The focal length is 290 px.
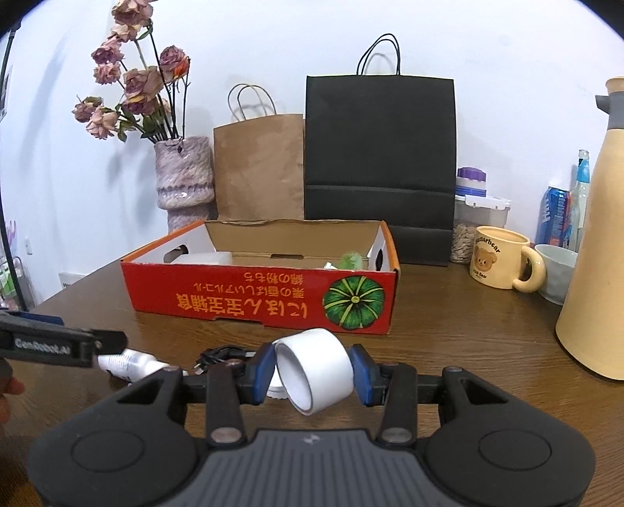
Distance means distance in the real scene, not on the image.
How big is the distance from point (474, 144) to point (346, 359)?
1.817 ft

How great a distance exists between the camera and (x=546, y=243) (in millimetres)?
462

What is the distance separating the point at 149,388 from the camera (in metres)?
0.07

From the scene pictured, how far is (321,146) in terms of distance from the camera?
0.45 m

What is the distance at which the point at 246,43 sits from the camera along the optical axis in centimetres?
47.3

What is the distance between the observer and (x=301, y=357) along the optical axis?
128 millimetres

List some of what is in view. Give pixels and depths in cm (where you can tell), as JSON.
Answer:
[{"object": "yellow bear mug", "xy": [501, 261], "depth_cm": 36.2}, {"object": "brown paper bag", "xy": [259, 168], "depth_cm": 52.6}, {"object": "white bowl", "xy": [556, 269], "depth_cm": 30.0}, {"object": "red cardboard box", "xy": [257, 296], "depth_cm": 29.0}, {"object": "tall yellow jug", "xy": [597, 250]}, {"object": "black paper bag", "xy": [380, 156], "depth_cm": 42.9}]

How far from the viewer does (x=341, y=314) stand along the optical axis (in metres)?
0.28

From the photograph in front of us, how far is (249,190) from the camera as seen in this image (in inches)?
21.51

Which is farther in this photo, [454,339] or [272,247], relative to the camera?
[272,247]

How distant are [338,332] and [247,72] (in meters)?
0.58

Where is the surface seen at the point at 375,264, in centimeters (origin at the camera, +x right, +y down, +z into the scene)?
(8.7, -2.5, 39.7)

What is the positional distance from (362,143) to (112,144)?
2.431ft

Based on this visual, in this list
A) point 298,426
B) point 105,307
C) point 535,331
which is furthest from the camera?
point 105,307

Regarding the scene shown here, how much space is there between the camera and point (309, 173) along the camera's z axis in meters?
0.47

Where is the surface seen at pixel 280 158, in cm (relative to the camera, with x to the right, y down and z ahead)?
(-6.2, -23.3, 51.3)

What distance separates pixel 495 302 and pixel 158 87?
0.67 m

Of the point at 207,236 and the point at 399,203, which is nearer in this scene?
the point at 399,203
